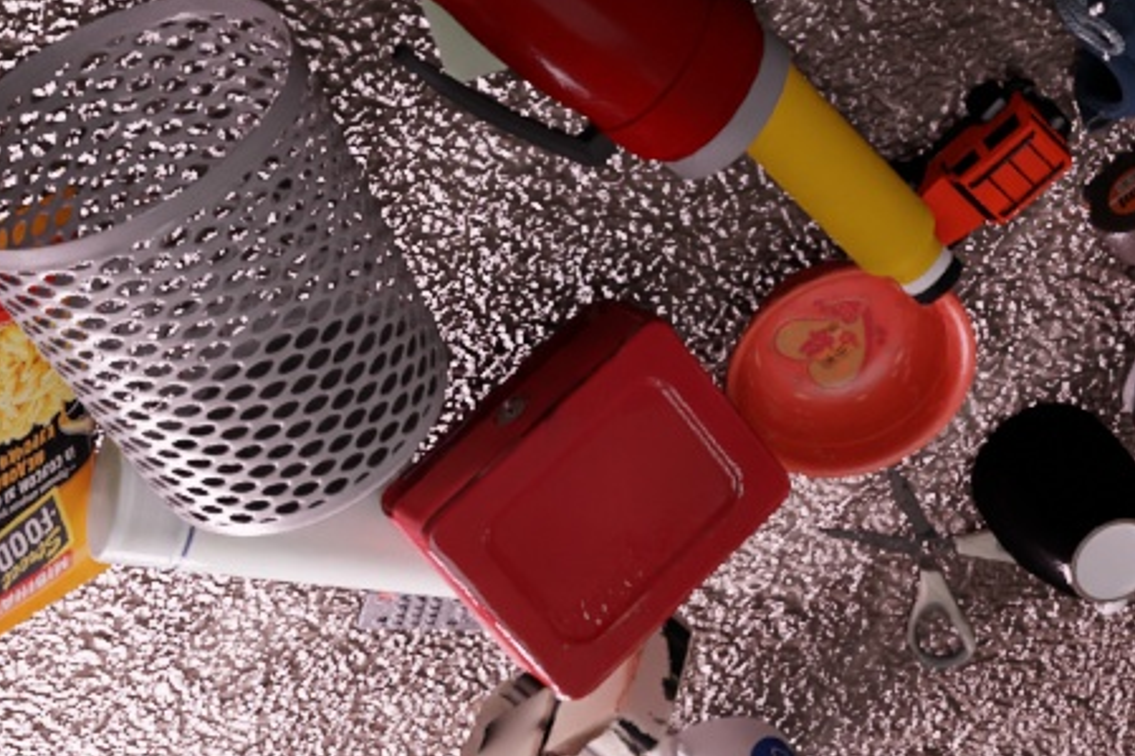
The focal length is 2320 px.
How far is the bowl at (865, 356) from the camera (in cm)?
116.2
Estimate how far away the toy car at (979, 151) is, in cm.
111.9
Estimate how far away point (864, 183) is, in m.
1.057
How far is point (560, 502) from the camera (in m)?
1.055
